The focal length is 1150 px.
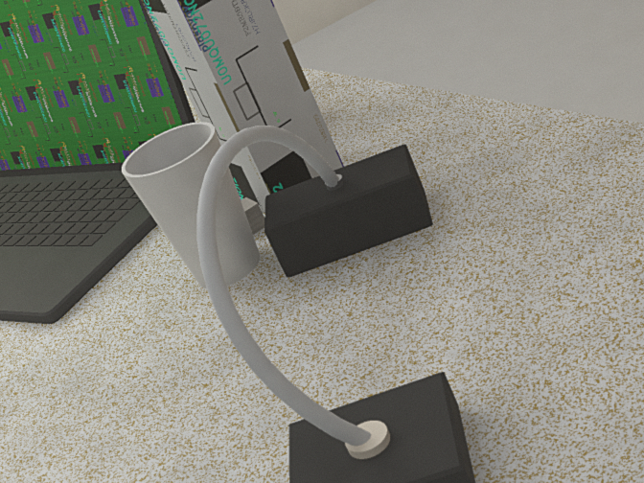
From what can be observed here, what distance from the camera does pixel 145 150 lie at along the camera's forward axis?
0.89m

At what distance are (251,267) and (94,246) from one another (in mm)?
194

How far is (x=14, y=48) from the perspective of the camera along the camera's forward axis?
115.8cm

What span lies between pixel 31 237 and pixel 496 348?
1.827 ft

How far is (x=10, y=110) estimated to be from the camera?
3.969 ft

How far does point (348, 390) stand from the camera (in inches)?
28.03

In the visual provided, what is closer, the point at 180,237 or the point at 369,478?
the point at 369,478

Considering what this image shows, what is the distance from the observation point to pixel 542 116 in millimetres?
921

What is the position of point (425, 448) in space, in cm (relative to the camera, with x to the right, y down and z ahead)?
(5.4, 10.6, 59.3)

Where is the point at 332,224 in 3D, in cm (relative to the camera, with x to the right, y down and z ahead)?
(0.7, -1.2, 83.7)

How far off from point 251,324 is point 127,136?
36.4 centimetres

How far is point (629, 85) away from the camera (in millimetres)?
2528

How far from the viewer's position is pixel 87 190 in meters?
1.14

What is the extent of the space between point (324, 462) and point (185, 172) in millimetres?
291

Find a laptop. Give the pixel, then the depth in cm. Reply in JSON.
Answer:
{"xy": [41, 153], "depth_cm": 121.3}

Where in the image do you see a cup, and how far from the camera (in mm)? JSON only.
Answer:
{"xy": [181, 197], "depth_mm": 839}

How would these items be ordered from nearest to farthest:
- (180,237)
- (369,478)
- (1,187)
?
1. (369,478)
2. (180,237)
3. (1,187)

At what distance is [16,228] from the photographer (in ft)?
3.69

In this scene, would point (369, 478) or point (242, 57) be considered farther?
point (242, 57)
